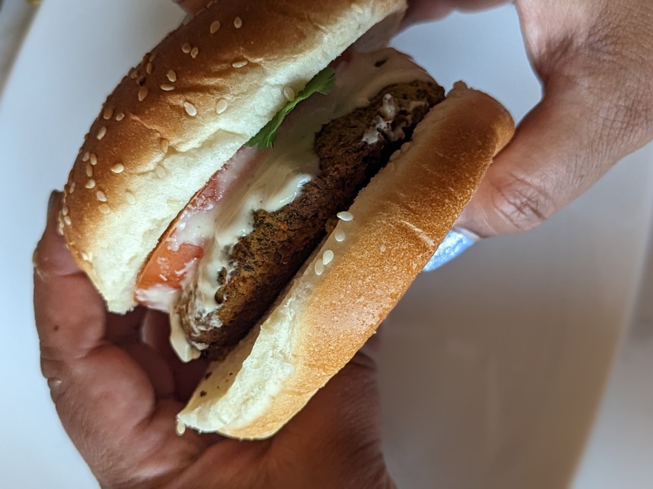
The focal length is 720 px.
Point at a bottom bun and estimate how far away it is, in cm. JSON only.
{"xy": [354, 272], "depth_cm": 15.6}
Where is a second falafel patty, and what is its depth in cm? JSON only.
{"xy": [308, 212], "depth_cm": 17.3}
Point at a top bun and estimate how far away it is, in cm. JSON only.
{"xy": [206, 107], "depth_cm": 15.9}
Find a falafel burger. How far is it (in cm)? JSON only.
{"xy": [273, 186], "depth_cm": 17.2}
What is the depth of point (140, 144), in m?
0.162
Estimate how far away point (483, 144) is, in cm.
16.1
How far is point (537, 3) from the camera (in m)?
0.185
